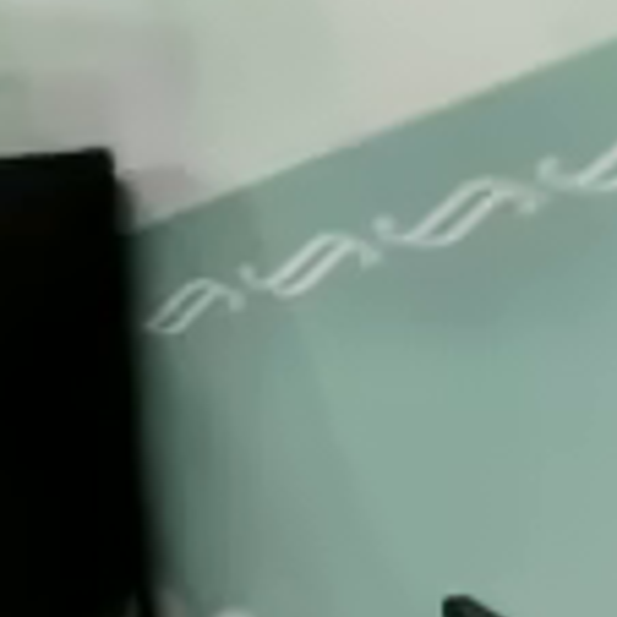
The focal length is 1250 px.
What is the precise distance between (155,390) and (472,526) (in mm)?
83

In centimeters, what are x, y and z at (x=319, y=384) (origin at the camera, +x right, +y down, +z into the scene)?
(0.2, 1.6, 26.1)

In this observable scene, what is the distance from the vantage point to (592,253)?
222mm

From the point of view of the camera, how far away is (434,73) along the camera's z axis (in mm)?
233

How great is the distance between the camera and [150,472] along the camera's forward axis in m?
0.29

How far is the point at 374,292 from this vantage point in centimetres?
24.9

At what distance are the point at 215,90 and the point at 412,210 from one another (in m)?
0.05

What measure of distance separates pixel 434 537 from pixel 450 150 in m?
0.08

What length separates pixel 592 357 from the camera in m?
0.23

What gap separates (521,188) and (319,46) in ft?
0.16

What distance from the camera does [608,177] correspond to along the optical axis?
8.59 inches

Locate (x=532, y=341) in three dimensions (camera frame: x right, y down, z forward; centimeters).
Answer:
(4.1, 0.6, 23.2)

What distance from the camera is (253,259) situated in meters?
0.26

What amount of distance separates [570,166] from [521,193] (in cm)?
1.1

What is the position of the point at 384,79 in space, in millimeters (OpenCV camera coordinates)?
(14, -43, 239)

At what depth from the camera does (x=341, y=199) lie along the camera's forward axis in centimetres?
24.9

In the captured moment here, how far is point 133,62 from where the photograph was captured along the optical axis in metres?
0.27
